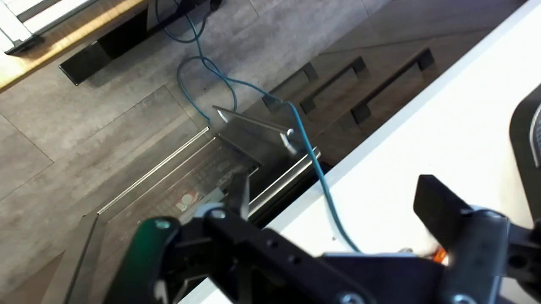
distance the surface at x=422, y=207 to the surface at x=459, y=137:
0.47m
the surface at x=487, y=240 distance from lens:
0.09m
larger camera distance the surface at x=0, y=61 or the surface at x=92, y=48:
the surface at x=92, y=48
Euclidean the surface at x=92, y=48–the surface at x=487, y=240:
1.11m
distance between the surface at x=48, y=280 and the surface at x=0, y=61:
0.92m
